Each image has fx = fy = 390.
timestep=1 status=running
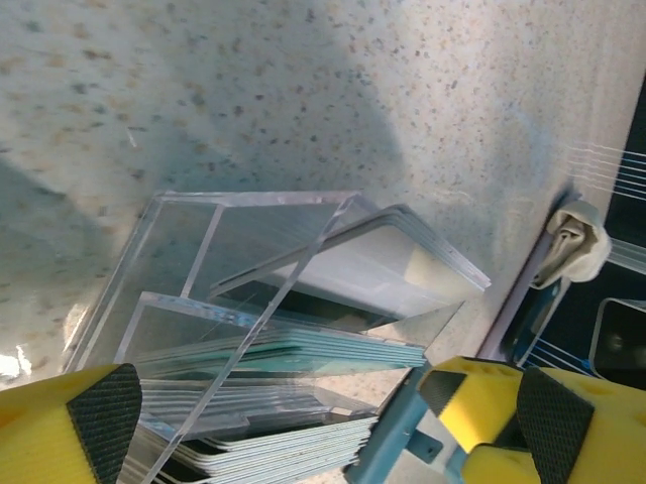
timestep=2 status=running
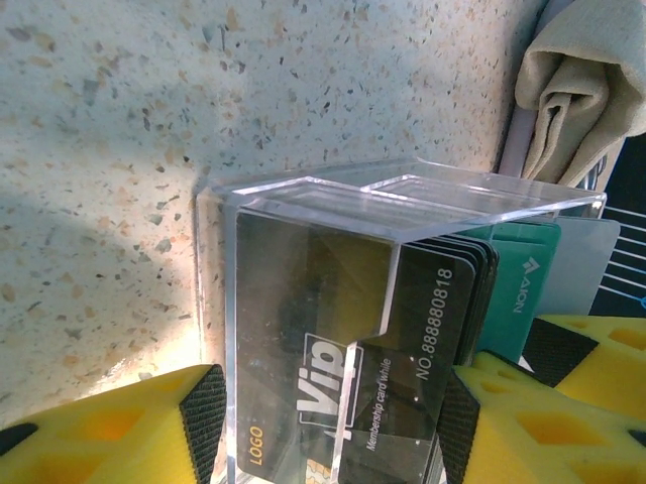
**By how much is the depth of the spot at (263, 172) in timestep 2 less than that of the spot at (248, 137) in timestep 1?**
1.0 in

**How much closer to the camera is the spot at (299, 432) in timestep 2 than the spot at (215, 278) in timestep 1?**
0.9 in

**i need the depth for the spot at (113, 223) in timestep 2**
about 3.2 in

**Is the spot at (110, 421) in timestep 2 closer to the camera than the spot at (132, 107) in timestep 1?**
yes

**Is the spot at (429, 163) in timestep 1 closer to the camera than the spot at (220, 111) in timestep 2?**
no

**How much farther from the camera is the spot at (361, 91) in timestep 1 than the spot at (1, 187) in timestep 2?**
3.7 in

